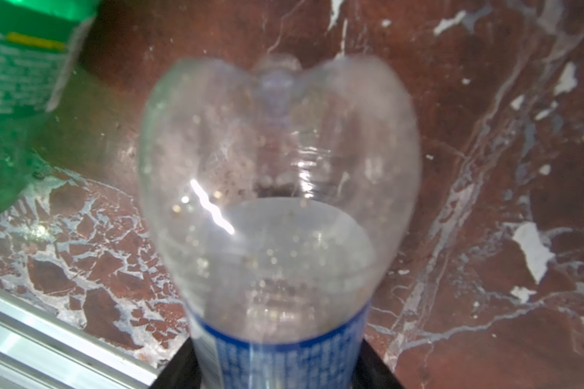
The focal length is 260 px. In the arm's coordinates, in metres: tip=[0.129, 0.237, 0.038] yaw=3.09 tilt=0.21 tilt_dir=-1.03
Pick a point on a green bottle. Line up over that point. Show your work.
Green bottle: at (3, 25)
Spot straight below the gripper: (277, 292)
Gap right in the picture ≈ -0.055 m
Gap up in the picture ≈ 0.094 m
Picture right, in the arm's axes = (cos(yaw), sin(yaw)) = (cos(3.09), sin(3.09)) = (-0.999, 0.052)
Picture up, in the arm's axes = (-sin(yaw), cos(yaw)) = (-0.052, -0.999)
Move = gap right * picture right + gap up * picture up = -0.055 * (-0.999, 0.052) + 0.094 * (-0.052, -0.999) = (0.050, -0.097) m
Target = tip + move = (0.129, 0.237) + (0.050, -0.097) = (0.179, 0.140) m
Distance to move = sqrt(0.050^2 + (-0.097)^2) = 0.109 m
Lined up before the move (within 0.02 m)? 0.109 >= 0.02, so no
